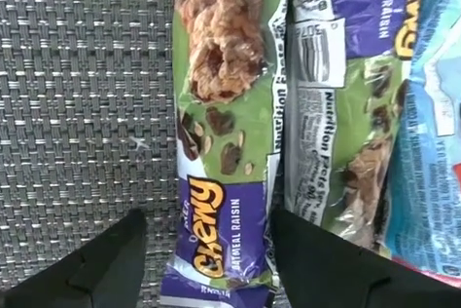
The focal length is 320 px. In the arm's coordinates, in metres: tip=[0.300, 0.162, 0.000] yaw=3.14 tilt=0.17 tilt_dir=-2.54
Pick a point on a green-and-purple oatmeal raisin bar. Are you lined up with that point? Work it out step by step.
Green-and-purple oatmeal raisin bar: pixel (222, 155)
Going straight down, the gripper lands at: (215, 225)
Error right in the image ≈ -0.003 m
Error up in the image ≈ 0.029 m
Image right, in the arm's axes = (cos(yaw), sin(yaw)) = (cos(3.14), sin(3.14)) = (-1.000, 0.002)
Image up, in the arm's axes = (-sin(yaw), cos(yaw)) = (-0.002, -1.000)
Move = error right × image right + error up × image up = -0.003 × (-1.000, 0.002) + 0.029 × (-0.002, -1.000) = (0.003, -0.029) m
Target = tip + move = (0.300, 0.162) + (0.003, -0.029) = (0.303, 0.133) m
Distance to move = √(0.003² + (-0.029)²) = 0.029 m
Lined up (within 0.02 m)? 0.029 ≥ 0.02, so no
